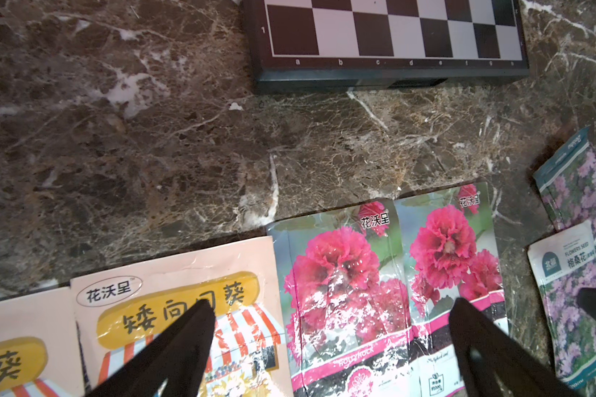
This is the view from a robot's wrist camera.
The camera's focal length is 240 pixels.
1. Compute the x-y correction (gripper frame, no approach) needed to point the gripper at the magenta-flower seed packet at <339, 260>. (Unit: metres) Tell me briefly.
Move 0.008 m to the right and 0.056 m down.
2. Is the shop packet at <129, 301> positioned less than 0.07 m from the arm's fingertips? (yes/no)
No
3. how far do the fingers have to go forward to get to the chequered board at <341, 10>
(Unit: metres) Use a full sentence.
Counting only the direction the gripper points, the chequered board at <341, 10> is ahead of the jaw tips by 0.147 m.
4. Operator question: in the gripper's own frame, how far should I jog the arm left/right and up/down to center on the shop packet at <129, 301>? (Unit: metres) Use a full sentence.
The gripper should go 0.119 m to the left and 0.041 m down.
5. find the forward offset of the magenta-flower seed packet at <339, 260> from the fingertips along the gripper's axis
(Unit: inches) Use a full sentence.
The approach-axis offset between the TCP and the magenta-flower seed packet at <339, 260> is 3.2 in.
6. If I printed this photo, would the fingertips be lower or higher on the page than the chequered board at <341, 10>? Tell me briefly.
The fingertips are lower in the photo.
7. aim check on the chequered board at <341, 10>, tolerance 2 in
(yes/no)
No
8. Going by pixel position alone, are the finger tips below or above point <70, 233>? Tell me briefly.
In the photo, the finger tips are below point <70, 233>.
